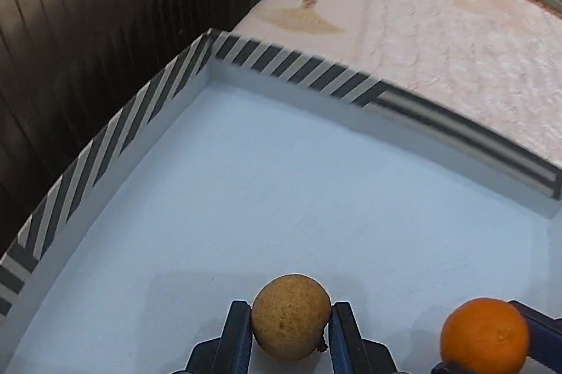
Q1. Teleop here, how wide is the brown round fruit at 291,310 so I can set the jaws? Give it in centimetres. A rough figure will do.
A1. Width-wise, the brown round fruit at 291,310 comes in at 2 centimeters.

Q2. Camera-to-brown round fruit at 291,310 range? Give it in centimetres. A rough figure will do.
A2. From the viewpoint of this photo, the brown round fruit at 291,310 is 11 centimeters away.

Q3. How far is the orange at 485,336 to the brown round fruit at 291,310? Give it in centimetres. A rough figure will do.
A3. A straight line from the orange at 485,336 to the brown round fruit at 291,310 would be 6 centimeters long.

